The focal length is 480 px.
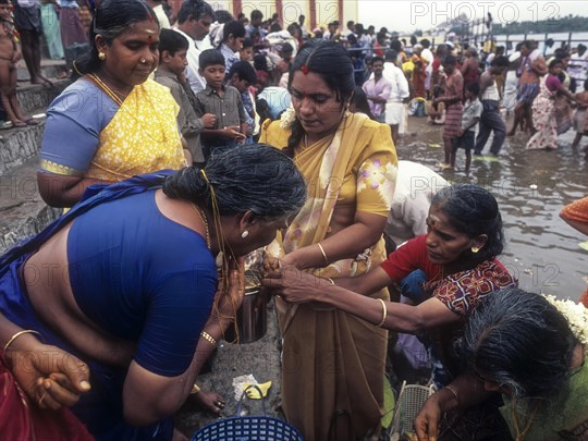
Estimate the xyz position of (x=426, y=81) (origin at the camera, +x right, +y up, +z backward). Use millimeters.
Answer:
(4167, 4389, -15094)

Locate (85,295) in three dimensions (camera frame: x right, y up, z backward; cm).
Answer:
(-60, -22, -140)

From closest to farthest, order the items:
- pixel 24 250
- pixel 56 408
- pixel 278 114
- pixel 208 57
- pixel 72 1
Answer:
pixel 56 408
pixel 24 250
pixel 208 57
pixel 278 114
pixel 72 1

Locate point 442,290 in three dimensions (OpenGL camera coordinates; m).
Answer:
(0.62, -0.29, -1.99)

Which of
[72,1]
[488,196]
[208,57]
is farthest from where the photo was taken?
[72,1]

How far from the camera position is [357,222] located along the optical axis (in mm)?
2188

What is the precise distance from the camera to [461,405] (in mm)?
1986

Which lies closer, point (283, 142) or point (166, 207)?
point (166, 207)

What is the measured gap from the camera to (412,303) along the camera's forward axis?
117 inches

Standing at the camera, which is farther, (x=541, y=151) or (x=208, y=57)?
(x=541, y=151)

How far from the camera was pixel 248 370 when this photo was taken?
9.97 feet

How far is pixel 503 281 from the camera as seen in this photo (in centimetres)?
198

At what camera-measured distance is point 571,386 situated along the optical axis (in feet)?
5.61

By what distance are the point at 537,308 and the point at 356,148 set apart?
98cm

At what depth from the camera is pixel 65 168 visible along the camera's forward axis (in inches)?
81.8

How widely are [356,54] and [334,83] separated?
40.4ft

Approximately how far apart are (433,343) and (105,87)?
1.94 meters

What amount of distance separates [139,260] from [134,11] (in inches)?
50.6

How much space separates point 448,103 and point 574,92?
7497mm

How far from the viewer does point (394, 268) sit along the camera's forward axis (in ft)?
7.67

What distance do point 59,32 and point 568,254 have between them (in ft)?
28.1

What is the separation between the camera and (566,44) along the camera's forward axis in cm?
1630

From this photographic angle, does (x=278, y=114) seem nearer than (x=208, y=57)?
No
